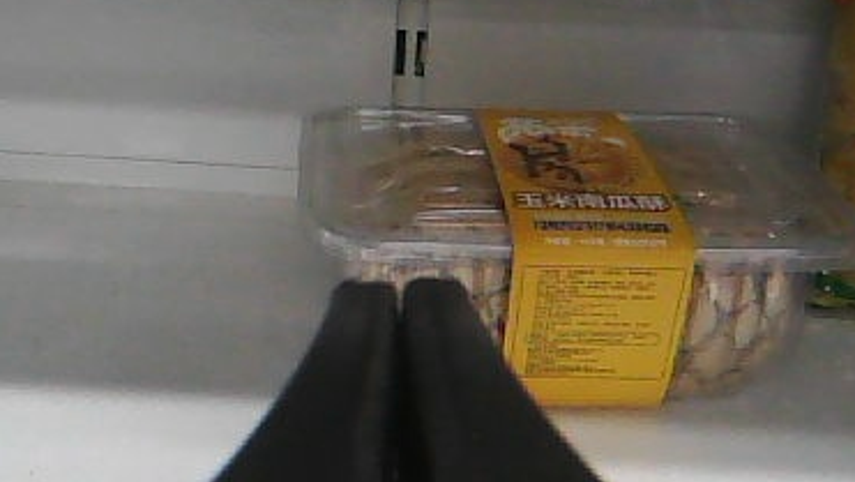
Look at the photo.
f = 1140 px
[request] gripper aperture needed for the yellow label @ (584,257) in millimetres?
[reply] 71
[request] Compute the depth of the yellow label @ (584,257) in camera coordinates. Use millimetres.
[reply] 446
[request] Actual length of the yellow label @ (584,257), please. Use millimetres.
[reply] 144
